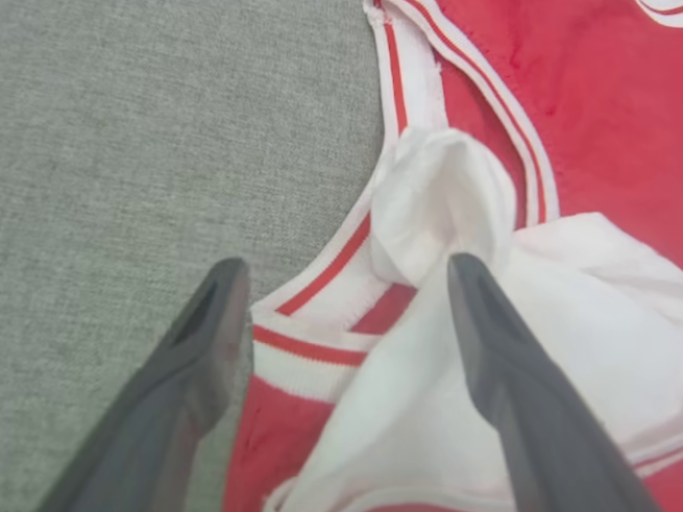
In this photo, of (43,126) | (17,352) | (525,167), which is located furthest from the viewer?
(525,167)

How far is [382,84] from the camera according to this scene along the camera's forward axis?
0.186 metres

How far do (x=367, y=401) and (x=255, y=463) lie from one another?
3.1cm

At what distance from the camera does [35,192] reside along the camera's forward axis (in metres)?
0.145

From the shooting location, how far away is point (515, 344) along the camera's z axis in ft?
0.261

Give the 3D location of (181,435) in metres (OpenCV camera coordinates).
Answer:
(-0.023, 0.026, 0.076)

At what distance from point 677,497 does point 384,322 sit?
0.101 metres

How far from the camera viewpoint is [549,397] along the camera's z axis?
0.232 ft

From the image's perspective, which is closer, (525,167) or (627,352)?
(627,352)

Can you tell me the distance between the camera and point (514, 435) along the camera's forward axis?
0.072 m

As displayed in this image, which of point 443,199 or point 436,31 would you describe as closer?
point 443,199

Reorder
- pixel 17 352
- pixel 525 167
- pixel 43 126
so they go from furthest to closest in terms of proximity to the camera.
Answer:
pixel 525 167 > pixel 43 126 > pixel 17 352

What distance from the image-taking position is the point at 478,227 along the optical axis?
129mm

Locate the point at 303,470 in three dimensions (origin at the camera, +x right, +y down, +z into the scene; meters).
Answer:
(-0.009, 0.049, 0.121)

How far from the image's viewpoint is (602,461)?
0.062 metres

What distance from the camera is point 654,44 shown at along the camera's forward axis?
8.90 inches

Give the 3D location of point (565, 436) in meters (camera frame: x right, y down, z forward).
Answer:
(0.029, 0.023, 0.066)

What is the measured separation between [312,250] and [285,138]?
4.1 cm

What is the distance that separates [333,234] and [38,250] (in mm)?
80

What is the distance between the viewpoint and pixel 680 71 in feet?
0.737

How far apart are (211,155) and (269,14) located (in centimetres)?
6.9
